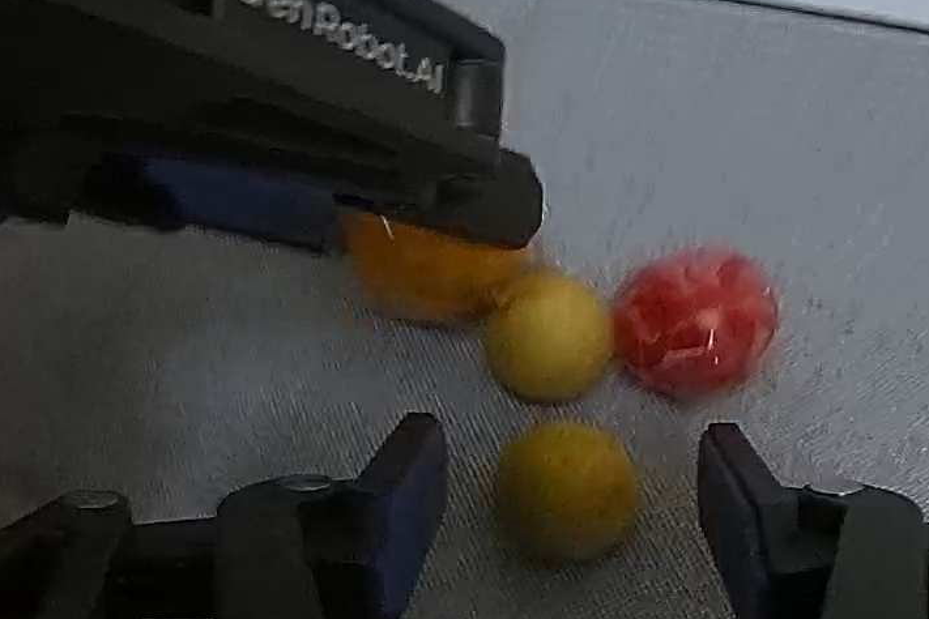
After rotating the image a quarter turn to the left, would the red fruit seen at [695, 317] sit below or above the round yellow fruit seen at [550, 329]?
Above

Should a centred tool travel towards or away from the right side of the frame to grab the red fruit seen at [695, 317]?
Towards

